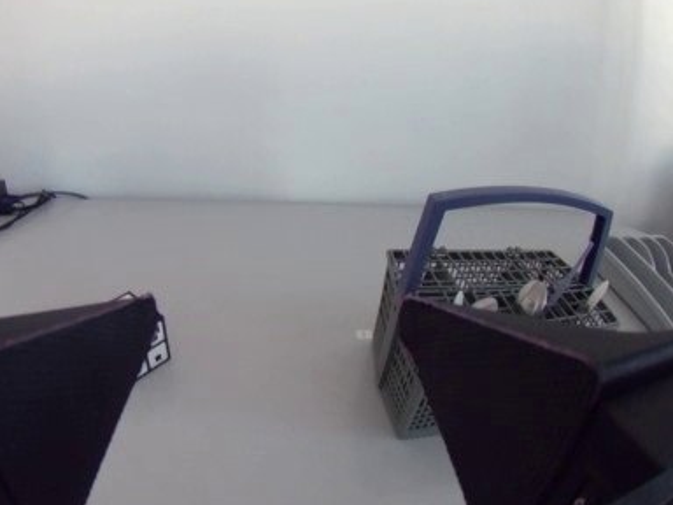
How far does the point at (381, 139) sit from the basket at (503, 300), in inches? 19.5 in.
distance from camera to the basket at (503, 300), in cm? 33.7 cm.
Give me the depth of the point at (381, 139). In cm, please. 75.1 cm.
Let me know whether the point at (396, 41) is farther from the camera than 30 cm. Yes.
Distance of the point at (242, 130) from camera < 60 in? Yes.
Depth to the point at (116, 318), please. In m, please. 0.077 m.
